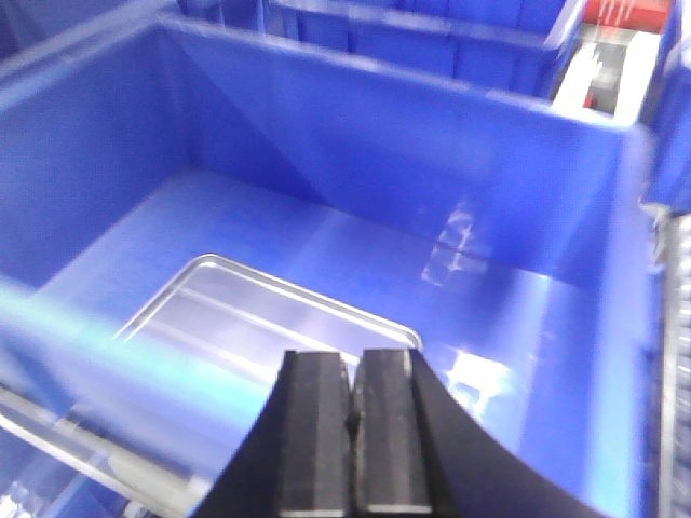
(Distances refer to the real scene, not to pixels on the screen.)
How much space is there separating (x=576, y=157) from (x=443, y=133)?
4.29 inches

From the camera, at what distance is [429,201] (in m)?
0.521

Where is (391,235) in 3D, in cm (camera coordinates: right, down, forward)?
(4.8, -0.6, 56.0)

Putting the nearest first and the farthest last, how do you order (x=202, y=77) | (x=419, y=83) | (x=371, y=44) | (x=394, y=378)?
(x=394, y=378) < (x=419, y=83) < (x=202, y=77) < (x=371, y=44)

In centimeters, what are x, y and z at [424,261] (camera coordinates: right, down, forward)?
(7.9, 2.0, 53.3)

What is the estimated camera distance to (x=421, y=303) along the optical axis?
499 mm

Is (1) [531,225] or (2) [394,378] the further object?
(1) [531,225]

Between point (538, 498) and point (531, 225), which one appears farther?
point (531, 225)

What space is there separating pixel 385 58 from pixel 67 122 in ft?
1.303

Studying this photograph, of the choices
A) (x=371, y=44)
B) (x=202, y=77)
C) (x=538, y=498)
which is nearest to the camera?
(x=538, y=498)

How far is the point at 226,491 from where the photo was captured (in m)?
0.074

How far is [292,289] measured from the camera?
503mm

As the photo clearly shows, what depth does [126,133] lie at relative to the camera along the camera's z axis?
0.530m

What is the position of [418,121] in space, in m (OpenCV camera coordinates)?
(0.064, -0.106, 0.470)

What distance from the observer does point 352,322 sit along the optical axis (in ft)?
1.553

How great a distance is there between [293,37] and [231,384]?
0.610 m

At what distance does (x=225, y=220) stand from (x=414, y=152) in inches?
8.62

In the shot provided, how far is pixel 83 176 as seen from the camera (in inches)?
19.34

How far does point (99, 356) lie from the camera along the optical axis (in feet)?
0.859

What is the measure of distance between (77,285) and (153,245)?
78mm

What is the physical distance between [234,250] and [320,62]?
20.3 centimetres

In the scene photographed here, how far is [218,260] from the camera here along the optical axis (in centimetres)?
52.8

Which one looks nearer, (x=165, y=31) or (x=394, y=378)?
(x=394, y=378)
